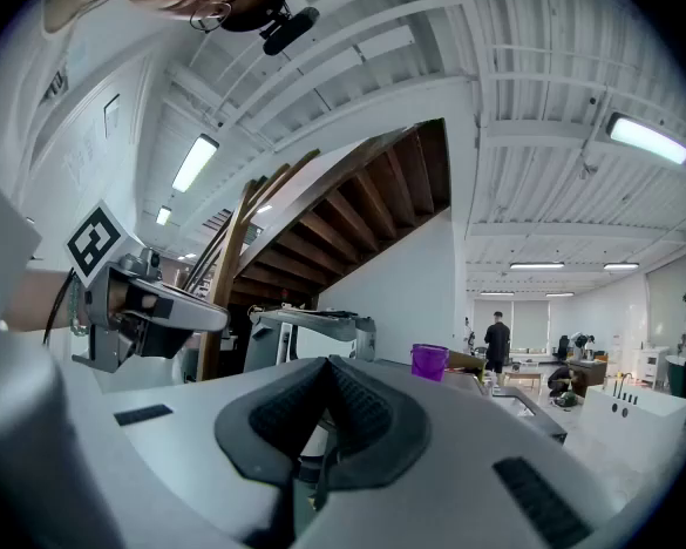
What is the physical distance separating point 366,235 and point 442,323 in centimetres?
129.1

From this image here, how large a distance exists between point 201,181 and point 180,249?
4.227 m

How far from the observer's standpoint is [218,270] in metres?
1.481

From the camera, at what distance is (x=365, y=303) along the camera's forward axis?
2.219 m

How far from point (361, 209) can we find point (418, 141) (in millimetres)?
773

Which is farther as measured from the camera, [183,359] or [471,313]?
[471,313]

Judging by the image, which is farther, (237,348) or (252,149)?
(237,348)

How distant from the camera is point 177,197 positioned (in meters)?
2.306

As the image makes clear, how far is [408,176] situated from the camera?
59.60 inches

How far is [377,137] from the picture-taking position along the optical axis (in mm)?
1094

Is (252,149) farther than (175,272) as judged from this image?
No

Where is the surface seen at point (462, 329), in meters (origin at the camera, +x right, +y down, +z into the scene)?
(1.670, 0.761, 2.171)

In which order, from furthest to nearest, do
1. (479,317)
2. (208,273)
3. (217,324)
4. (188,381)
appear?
(479,317)
(208,273)
(188,381)
(217,324)

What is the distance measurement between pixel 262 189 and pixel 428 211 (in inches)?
75.37

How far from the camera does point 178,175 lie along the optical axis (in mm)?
1382

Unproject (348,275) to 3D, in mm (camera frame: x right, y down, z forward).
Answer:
(81, 8, 2407)

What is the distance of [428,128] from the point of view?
3.606ft

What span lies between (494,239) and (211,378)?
4.276m

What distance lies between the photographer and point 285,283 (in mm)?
2095

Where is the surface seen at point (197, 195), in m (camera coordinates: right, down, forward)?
(-2.461, -1.348, 2.301)

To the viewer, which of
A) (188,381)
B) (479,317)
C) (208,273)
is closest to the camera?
(188,381)

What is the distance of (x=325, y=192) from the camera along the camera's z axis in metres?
1.216

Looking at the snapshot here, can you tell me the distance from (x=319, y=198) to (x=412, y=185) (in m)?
1.015
